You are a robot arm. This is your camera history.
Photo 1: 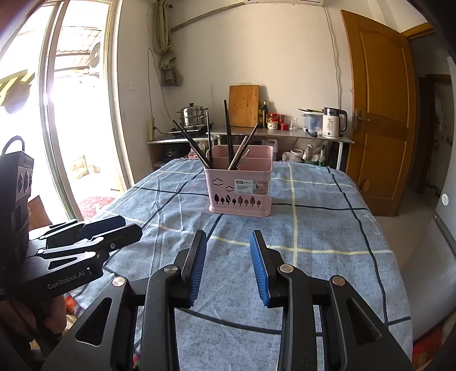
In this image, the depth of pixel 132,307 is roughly 6.1 cm.
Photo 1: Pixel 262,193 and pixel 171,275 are 32.0 cm apart.
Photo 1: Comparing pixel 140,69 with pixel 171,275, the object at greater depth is pixel 140,69.
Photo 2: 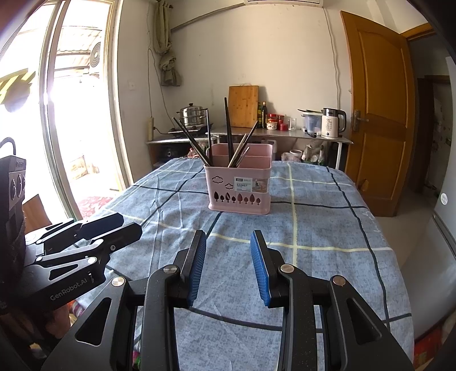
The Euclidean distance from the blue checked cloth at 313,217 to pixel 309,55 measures 173.8 cm.
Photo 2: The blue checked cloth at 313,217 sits 36.6 cm from the camera.
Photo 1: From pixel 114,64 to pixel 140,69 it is 30.7 cm.
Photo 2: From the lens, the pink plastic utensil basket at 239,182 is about 38.1 cm away.
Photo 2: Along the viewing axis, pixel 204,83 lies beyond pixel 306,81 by 31.0 cm.
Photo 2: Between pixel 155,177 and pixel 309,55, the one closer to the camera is pixel 155,177.
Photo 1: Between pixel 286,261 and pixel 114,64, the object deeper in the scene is pixel 114,64.
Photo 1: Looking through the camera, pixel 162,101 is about 166.0 cm away.
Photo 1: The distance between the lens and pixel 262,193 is 37.4 cm.
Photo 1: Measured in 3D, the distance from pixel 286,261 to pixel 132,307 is 26.3 cm.
